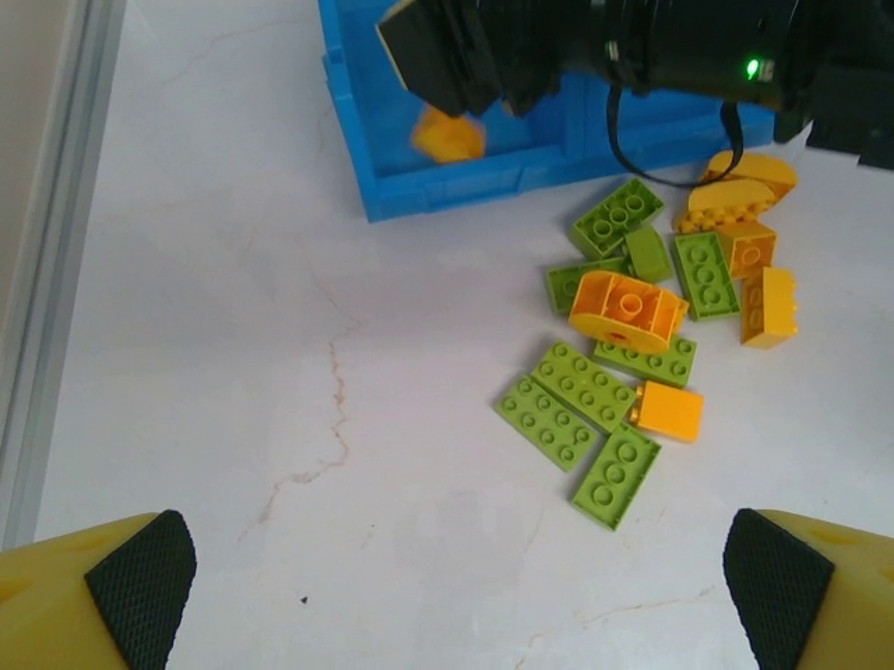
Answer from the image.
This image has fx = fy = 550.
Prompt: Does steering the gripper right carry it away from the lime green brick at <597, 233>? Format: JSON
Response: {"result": false}

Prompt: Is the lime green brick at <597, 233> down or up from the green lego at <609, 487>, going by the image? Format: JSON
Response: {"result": "up"}

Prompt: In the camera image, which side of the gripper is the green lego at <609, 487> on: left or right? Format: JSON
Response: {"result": "right"}

